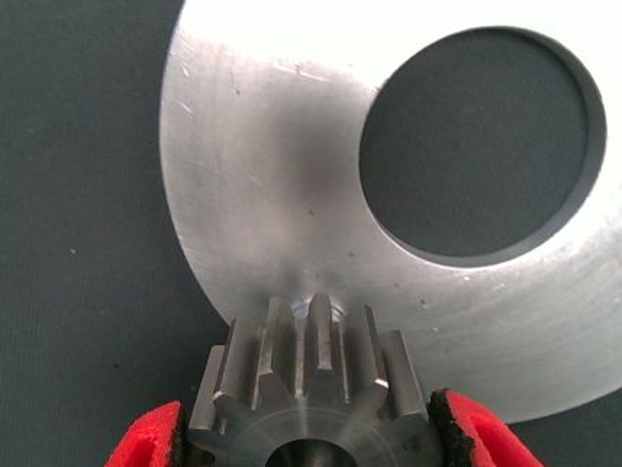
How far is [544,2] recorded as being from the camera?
11.3cm

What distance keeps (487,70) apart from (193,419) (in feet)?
0.300

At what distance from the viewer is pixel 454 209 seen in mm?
131

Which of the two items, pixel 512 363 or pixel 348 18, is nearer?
pixel 348 18

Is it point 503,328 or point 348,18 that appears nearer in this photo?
point 348,18

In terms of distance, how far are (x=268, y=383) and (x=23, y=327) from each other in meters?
0.091

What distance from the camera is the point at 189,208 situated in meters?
0.126

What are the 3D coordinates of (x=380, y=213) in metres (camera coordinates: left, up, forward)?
(-0.016, 0.004, 0.131)

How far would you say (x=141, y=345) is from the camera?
14.2cm

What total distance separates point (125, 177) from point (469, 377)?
0.096 metres

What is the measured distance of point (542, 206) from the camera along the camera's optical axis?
0.427ft

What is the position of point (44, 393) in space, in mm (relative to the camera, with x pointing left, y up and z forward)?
(75, -45, 147)

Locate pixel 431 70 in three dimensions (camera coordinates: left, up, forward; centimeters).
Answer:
(-2.5, 3.4, 12.2)

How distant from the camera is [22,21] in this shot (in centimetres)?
12.0

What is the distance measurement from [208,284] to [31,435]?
0.076 meters

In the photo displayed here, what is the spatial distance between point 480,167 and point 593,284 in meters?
0.037

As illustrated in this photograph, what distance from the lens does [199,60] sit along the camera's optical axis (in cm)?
11.7

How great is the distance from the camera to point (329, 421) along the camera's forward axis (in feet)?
0.278

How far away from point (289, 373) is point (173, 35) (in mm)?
73

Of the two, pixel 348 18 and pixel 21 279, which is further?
pixel 21 279

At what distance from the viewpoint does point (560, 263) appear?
13.0 centimetres
